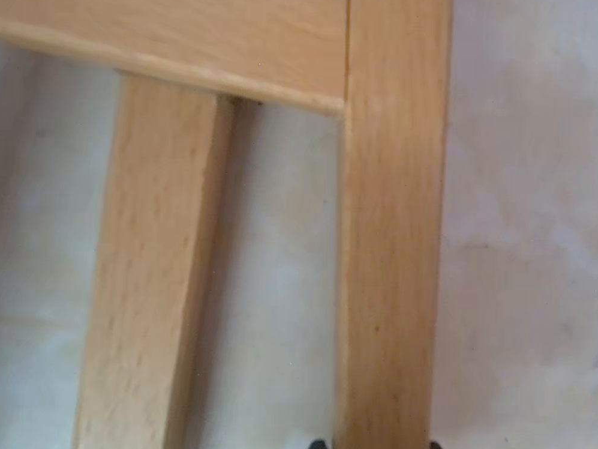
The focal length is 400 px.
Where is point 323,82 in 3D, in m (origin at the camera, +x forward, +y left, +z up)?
(0.071, -0.005, 0.023)

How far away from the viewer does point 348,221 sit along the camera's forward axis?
7.1cm

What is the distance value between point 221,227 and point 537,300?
0.085 meters

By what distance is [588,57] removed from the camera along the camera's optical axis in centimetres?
9.7

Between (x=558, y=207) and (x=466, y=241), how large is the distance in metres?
0.027

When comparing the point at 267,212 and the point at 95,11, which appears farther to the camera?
the point at 267,212

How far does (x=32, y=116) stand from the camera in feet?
0.336

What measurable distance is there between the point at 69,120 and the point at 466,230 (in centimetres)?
9.8

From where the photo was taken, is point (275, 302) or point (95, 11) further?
point (275, 302)

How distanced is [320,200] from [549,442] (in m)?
0.090

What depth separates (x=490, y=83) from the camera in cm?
9.9

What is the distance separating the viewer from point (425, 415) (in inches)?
2.83

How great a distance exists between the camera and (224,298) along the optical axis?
4.06 inches

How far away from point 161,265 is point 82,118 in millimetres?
39

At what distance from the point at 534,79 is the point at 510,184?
0.086ft

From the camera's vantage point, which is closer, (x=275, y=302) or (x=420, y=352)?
(x=420, y=352)

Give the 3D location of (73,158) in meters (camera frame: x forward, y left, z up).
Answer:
(0.103, 0.050, 0.014)

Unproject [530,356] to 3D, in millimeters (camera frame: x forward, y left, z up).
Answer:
(101, -64, -34)

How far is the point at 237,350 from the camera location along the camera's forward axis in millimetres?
104

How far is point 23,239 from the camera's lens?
10.4 centimetres

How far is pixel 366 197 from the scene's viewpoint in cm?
7.1
